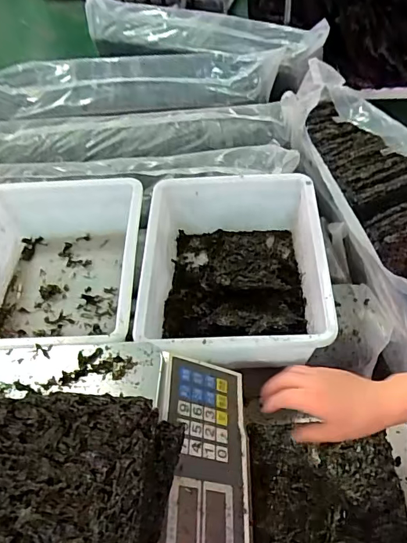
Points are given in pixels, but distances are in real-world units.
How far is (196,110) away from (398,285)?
709 millimetres

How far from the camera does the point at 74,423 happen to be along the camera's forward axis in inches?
16.19

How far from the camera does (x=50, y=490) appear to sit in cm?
36.9

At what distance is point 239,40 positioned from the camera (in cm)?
129.7

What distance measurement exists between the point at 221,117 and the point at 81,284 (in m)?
0.52

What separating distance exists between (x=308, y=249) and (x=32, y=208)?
1.662ft

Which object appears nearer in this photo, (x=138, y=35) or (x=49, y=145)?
(x=49, y=145)

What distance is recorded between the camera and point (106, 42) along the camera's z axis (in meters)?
1.52

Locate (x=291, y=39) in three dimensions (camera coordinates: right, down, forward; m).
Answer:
(0.233, -0.597, 1.266)

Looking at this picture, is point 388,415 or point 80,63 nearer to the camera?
point 388,415

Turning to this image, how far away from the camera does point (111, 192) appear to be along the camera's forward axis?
854 millimetres

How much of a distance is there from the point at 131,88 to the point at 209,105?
0.659ft

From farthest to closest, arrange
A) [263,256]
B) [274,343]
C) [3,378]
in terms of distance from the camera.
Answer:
[263,256] > [274,343] > [3,378]

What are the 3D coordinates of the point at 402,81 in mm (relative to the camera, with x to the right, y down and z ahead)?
(931, -873, 2198)

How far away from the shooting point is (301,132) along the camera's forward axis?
876 millimetres

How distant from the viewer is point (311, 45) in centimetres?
121.7

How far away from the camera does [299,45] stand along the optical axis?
1239 mm

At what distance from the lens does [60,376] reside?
0.50 meters

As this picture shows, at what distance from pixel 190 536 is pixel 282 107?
0.90 m

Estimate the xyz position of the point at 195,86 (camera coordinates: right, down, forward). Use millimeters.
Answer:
(-15, -442, 1180)

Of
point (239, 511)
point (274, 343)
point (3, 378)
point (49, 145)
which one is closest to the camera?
point (239, 511)

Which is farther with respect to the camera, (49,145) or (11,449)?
(49,145)

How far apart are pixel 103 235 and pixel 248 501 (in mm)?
590
